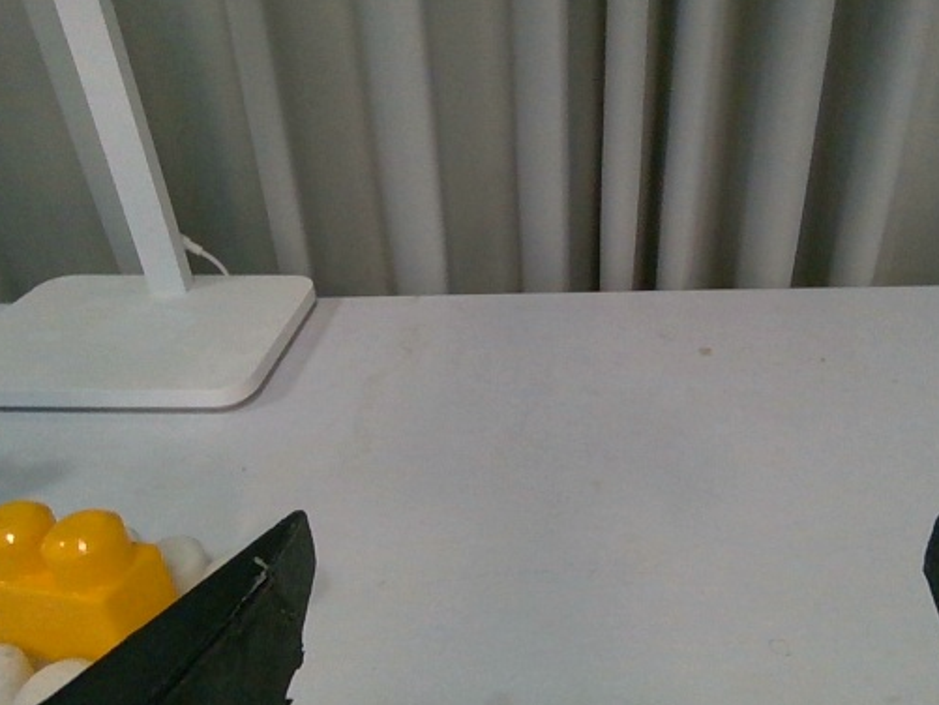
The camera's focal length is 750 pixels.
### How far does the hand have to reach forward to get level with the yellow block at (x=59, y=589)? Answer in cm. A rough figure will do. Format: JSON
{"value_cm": 10}

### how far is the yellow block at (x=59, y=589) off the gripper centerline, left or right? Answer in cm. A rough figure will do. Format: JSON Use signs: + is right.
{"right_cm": -17}

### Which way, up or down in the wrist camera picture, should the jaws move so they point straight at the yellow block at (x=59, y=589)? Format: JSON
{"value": "down"}

